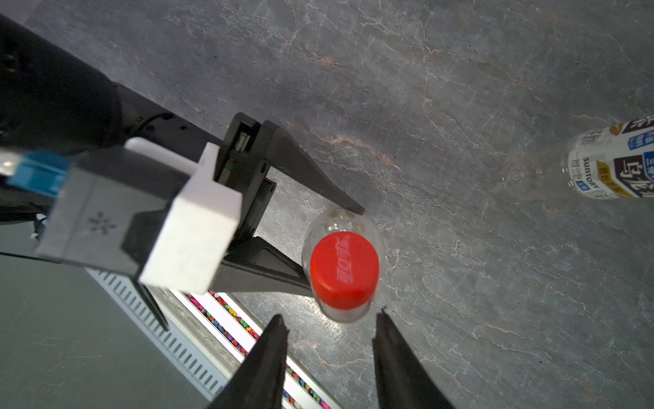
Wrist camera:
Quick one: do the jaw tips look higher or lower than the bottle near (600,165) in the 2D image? lower
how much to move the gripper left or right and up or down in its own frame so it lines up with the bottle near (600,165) right: 22.7 cm and up: 2.5 cm
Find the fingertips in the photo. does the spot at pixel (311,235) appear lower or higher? higher
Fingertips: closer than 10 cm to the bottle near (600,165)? nope
